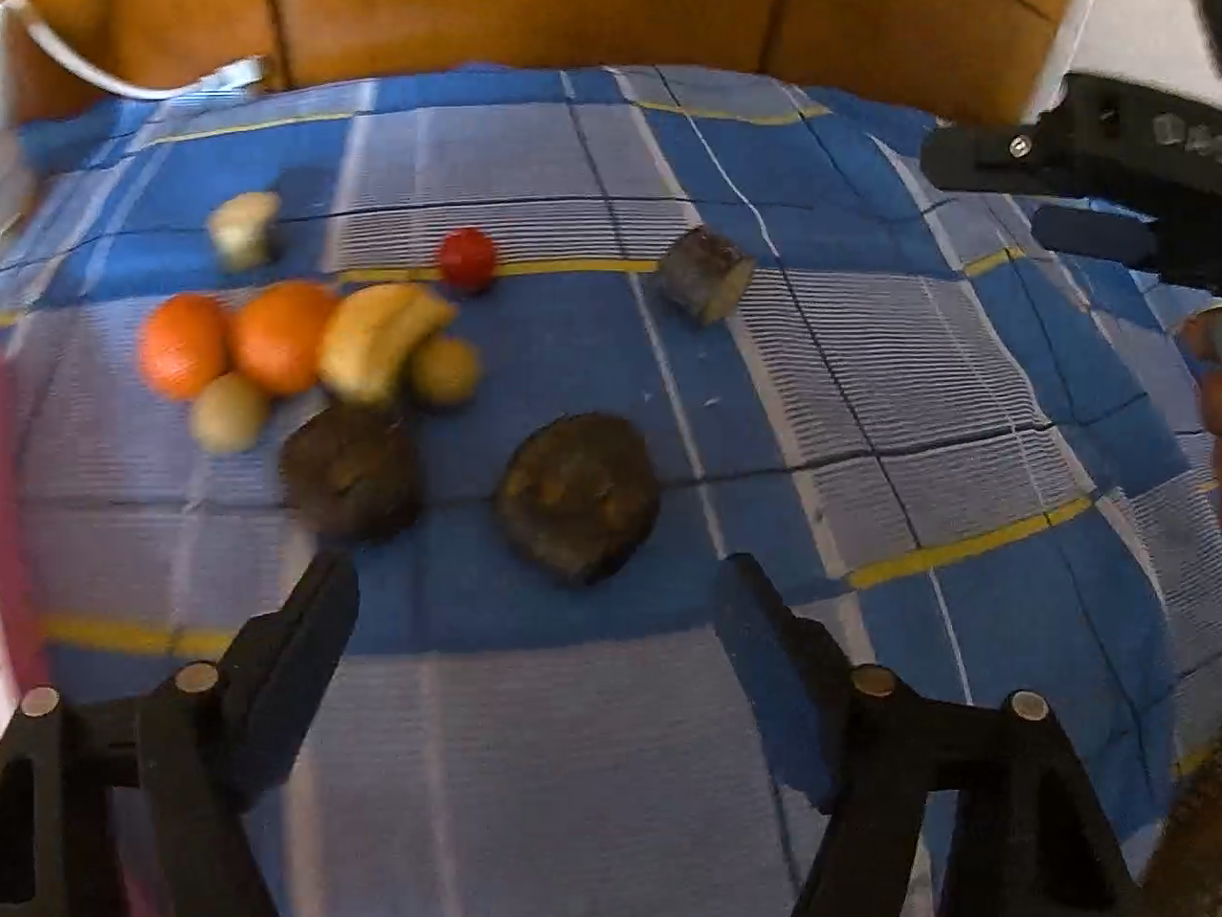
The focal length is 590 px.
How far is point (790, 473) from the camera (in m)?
0.195
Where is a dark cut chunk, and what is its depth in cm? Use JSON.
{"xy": [706, 284], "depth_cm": 21.8}
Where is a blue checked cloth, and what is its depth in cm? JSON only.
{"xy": [969, 404], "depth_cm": 21.9}
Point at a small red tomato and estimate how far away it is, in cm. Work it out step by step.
Position in the image: (467, 257)
Endpoints: (466, 227), (466, 295)
Apparent size = 295 - 227 = 68 px
True size ≈ 2.8 cm
Depth = focal length * true size / apparent size = 590 * 2.8 / 68 = 24.3 cm
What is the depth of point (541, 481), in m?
0.164
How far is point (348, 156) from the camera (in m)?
0.298
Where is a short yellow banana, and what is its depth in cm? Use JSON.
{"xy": [386, 337], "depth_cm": 17.9}
